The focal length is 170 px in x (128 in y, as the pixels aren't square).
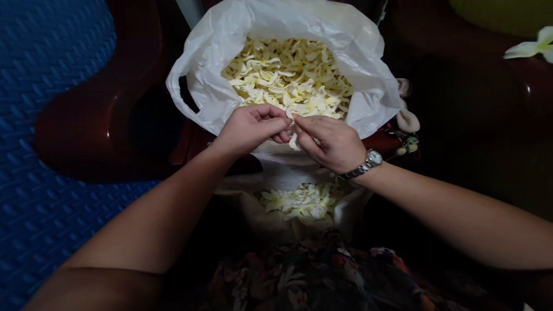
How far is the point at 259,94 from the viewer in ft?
1.444

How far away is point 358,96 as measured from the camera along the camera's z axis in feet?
1.284

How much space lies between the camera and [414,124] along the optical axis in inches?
15.57

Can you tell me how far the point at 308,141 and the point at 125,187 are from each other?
46.6 cm

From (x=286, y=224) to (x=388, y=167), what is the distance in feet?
1.196

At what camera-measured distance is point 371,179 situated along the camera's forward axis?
0.768 ft

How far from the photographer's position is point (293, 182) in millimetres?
480

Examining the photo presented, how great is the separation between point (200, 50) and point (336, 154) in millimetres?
397

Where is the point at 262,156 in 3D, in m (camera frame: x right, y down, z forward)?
(-0.032, 0.001, 0.402)

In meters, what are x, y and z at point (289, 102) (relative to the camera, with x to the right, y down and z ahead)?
(0.036, -0.199, 0.463)

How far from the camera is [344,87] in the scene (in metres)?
0.473

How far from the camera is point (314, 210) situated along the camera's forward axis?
0.493 metres

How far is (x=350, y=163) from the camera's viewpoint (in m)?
0.224

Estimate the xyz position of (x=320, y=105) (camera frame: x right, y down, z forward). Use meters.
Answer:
(0.114, -0.172, 0.431)

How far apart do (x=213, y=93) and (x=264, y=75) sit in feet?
0.564

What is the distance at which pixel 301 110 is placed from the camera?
43.3 cm

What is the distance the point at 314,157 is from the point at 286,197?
345 mm

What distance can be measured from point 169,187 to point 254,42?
45.1 cm
